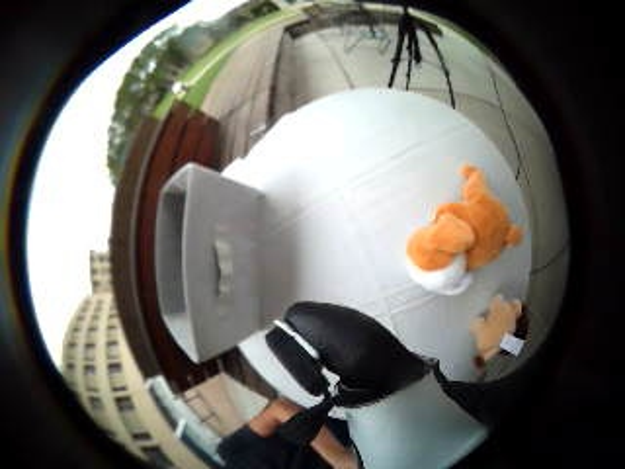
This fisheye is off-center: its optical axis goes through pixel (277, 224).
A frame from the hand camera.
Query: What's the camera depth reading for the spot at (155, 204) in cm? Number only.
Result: 87
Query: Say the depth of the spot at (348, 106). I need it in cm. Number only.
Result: 25
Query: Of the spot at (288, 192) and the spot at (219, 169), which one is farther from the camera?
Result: spot at (219, 169)
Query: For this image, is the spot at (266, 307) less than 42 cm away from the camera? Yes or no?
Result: Yes
